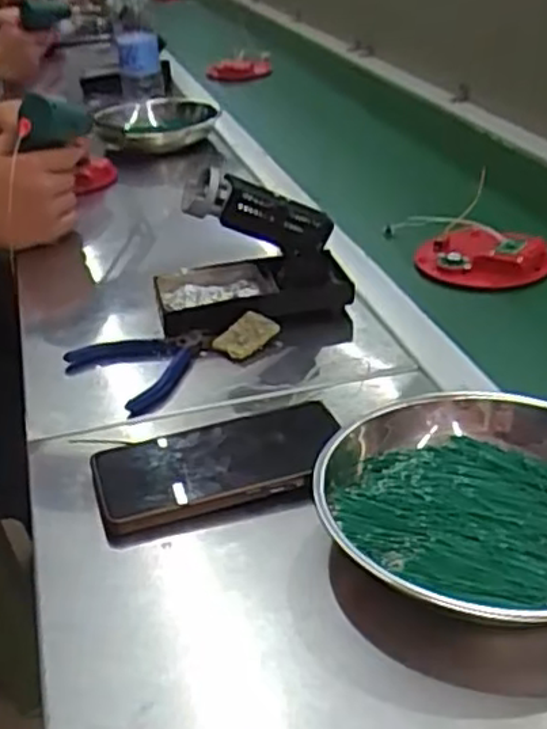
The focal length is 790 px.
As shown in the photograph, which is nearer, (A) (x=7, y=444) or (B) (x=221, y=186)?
(B) (x=221, y=186)

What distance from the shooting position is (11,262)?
0.859 m

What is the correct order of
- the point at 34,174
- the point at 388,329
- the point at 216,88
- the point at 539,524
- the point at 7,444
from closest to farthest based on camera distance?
the point at 539,524, the point at 388,329, the point at 34,174, the point at 7,444, the point at 216,88

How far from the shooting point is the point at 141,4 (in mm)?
1551

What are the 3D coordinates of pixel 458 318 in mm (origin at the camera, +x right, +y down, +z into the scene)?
(172, -41, 763)

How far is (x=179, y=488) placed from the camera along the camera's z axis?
0.487m

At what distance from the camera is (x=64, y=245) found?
0.885m

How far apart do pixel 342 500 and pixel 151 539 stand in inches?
4.58

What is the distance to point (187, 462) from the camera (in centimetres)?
50.4

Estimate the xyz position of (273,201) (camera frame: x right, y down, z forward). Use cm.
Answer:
(-0.1, -13.4, 68.8)

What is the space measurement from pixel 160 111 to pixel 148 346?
2.520 ft

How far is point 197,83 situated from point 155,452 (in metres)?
1.275

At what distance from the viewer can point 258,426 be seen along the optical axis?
536mm

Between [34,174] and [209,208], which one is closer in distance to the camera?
[209,208]

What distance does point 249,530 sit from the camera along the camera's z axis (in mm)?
459

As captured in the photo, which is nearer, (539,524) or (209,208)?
(539,524)

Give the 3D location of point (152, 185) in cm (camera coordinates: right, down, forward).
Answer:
(-17.6, -25.4, 117.4)

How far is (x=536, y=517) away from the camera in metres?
0.451

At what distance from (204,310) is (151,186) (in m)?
0.545

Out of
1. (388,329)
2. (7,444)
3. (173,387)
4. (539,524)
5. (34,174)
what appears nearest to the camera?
(539,524)

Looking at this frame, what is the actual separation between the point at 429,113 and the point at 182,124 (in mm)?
384

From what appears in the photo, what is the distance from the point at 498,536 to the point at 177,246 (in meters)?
0.917

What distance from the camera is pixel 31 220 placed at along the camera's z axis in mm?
875
